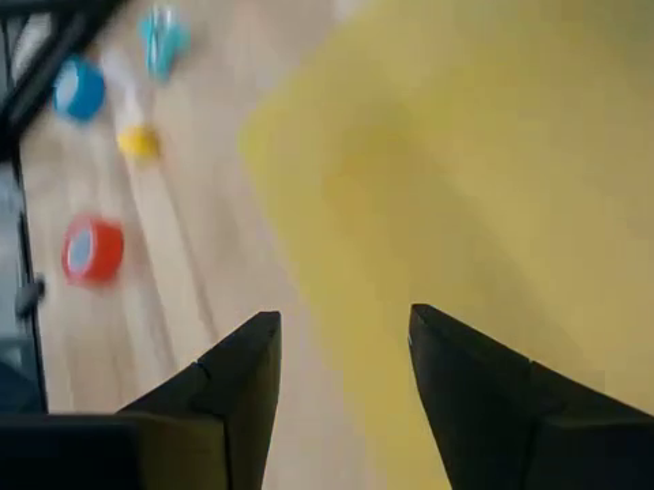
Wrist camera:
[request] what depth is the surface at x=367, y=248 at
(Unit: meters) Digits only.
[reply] 0.259
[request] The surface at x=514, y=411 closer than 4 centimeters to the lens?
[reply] no
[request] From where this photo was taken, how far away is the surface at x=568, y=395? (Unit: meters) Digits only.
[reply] 0.064
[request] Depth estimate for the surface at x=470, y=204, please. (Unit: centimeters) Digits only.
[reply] 23.3
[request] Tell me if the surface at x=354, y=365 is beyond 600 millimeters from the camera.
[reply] no
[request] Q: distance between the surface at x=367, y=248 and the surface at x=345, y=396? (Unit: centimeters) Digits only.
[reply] 8.5
